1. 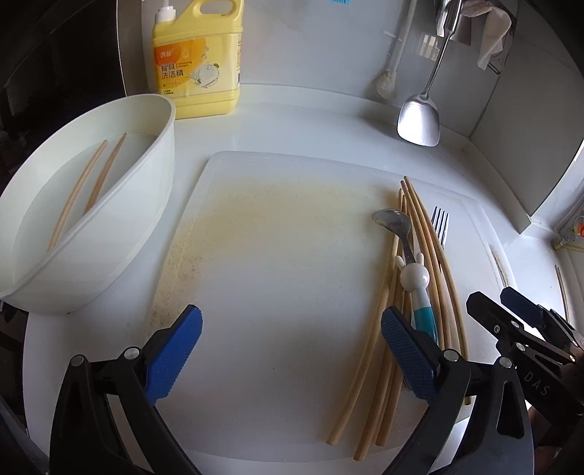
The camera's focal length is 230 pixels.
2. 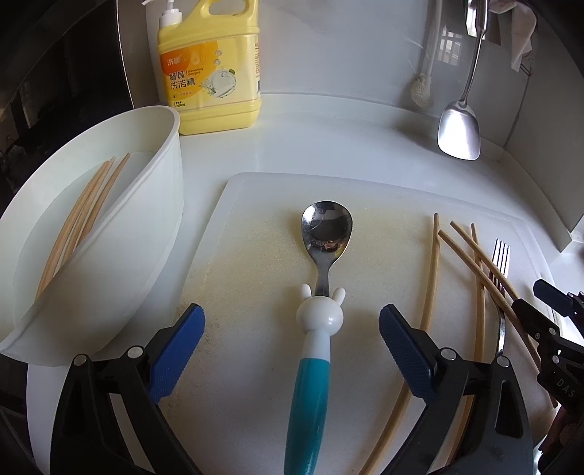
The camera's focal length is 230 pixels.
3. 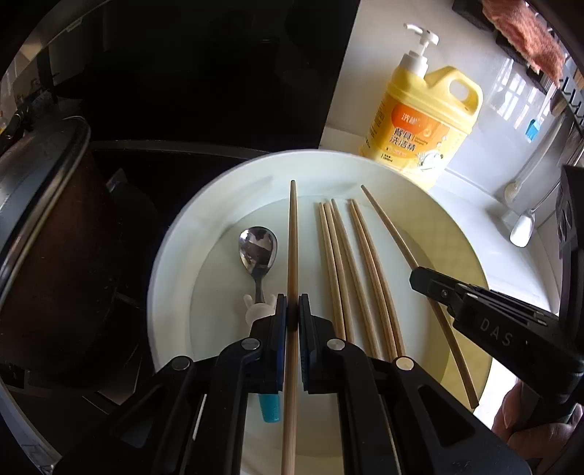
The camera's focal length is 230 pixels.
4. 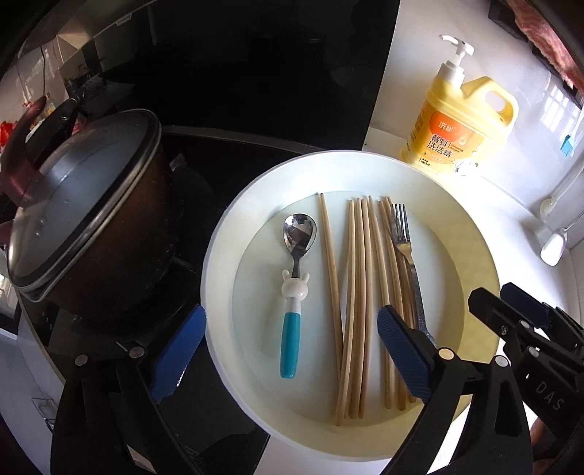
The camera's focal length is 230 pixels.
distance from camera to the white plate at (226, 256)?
roughly 18.7 cm
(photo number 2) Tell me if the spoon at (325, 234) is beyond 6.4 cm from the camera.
yes
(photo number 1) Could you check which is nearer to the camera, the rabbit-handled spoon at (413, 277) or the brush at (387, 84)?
the rabbit-handled spoon
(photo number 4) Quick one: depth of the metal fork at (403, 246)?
roughly 22.5 cm
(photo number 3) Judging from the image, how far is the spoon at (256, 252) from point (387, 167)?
roughly 16.0 cm
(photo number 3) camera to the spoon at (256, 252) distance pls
roughly 18.4 cm
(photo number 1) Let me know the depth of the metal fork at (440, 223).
roughly 19.0 cm
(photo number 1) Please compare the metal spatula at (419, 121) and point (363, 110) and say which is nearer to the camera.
the metal spatula at (419, 121)
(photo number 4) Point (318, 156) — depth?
roughly 21.8 cm
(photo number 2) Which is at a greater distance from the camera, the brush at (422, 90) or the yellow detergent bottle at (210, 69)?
the brush
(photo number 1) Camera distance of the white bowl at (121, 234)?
roughly 11.8 cm
